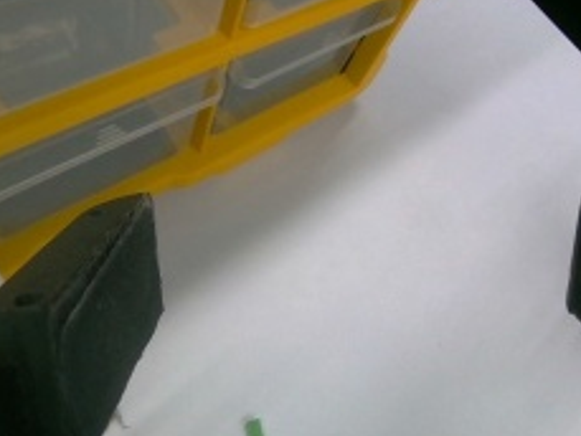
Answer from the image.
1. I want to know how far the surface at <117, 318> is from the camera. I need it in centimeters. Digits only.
8.1
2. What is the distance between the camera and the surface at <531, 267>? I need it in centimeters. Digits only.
38.2
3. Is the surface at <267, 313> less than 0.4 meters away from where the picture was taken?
yes
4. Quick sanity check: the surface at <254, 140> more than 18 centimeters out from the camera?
yes
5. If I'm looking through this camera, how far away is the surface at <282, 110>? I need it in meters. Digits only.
0.343
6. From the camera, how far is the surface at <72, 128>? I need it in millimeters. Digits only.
207
